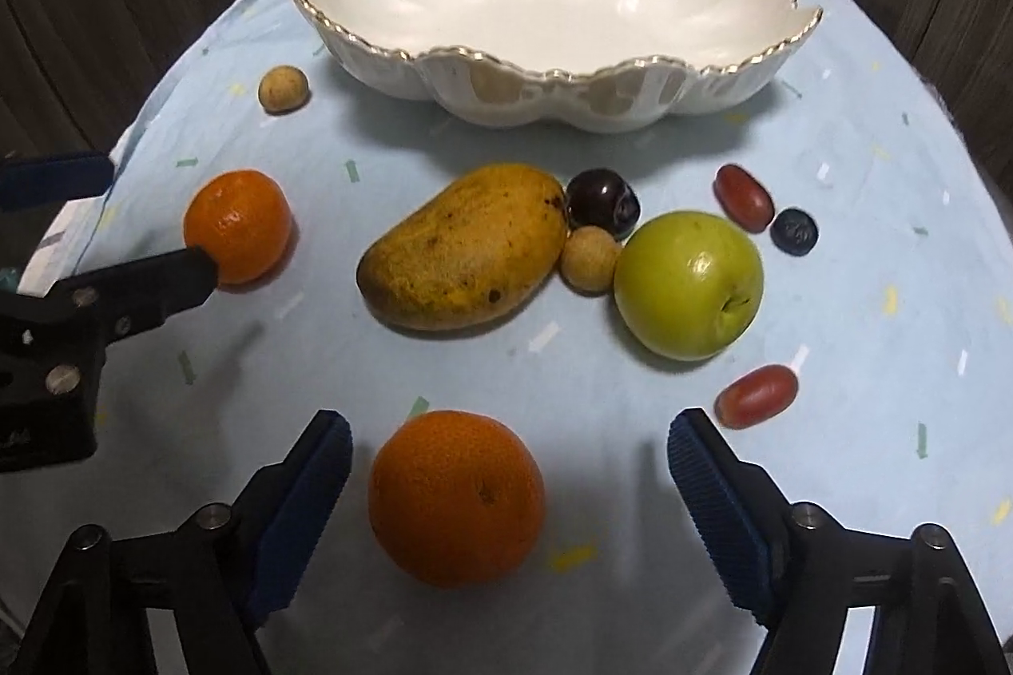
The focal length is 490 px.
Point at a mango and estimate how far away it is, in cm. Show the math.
Location: (472, 252)
Edges: (383, 322), (561, 186)
Span in the image = sqrt((561 - 383)**2 + (322 - 186)**2) = 224 px
True span ~ 7.4 cm
Depth = focal length * true span / span in the image = 490 * 7.4 / 224 = 16.2 cm
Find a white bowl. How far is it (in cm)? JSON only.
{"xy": [522, 3], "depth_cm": 28.4}
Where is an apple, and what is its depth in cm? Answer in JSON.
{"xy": [690, 274], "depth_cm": 13.3}
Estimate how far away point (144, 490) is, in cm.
13.1
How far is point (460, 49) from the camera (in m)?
0.143
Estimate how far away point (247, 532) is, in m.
0.066
